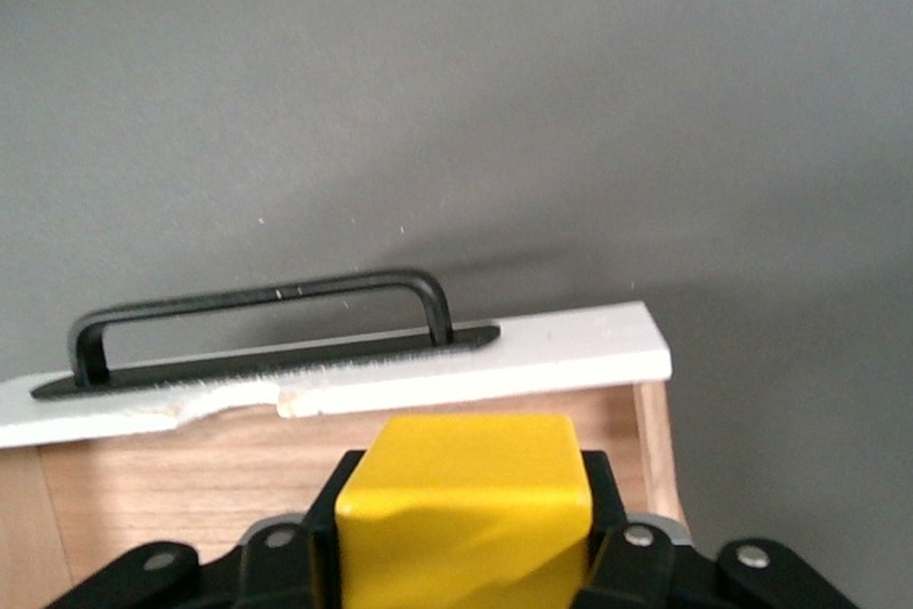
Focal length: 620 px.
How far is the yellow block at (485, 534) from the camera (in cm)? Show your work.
Real size ~ 4.6 cm
Endpoints: (339, 534), (586, 534)
Size in pixels = 586 - 339 = 247 px
Depth = focal length * real size / size in pixels = 620 * 4.6 / 247 = 11.5 cm
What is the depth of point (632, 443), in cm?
25.7
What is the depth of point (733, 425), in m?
0.40
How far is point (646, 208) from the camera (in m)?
0.38
